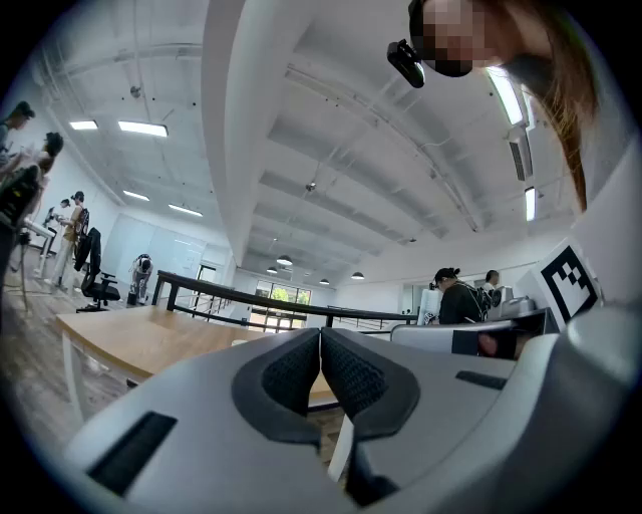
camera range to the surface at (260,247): 7.1 metres.
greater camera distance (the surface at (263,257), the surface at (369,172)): The surface at (263,257).
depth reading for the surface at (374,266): 6.9 metres.
